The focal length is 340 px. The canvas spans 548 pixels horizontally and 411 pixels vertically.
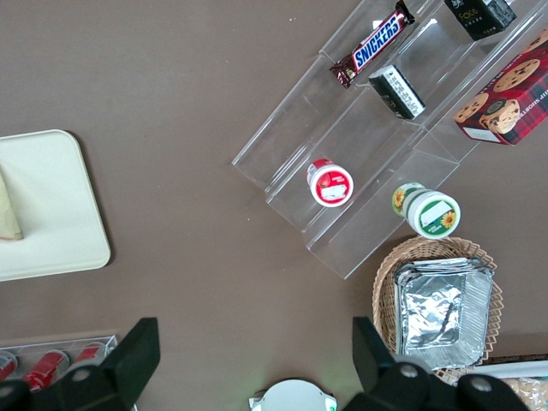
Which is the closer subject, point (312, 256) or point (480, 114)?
point (480, 114)

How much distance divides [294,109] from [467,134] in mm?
258

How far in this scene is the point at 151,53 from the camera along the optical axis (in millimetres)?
531

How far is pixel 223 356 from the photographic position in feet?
2.268

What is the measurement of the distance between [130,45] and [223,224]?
1.056ft

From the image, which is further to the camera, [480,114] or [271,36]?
[271,36]

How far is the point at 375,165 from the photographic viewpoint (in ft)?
1.936

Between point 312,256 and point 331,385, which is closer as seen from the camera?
point 312,256

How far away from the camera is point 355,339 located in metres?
0.133

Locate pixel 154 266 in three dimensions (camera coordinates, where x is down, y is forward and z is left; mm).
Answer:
(119, 633, 232)

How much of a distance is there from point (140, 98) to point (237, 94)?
0.155 metres

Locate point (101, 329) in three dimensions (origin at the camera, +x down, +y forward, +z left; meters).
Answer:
(0.247, 0.667, 0.347)

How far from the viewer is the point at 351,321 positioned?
0.704 meters

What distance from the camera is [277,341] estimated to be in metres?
0.686

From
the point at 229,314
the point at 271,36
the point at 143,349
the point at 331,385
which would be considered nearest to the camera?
the point at 143,349

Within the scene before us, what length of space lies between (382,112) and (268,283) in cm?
37.1

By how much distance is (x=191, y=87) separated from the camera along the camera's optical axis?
54.7cm

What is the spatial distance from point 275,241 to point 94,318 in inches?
15.00

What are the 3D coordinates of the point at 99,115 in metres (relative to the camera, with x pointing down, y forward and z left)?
(-0.143, 0.554, 0.291)

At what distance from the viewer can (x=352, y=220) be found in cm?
57.9

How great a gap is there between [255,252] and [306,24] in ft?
1.285

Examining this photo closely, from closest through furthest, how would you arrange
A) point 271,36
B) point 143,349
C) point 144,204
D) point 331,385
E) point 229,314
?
1. point 143,349
2. point 271,36
3. point 144,204
4. point 229,314
5. point 331,385

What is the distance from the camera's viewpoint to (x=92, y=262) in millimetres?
622
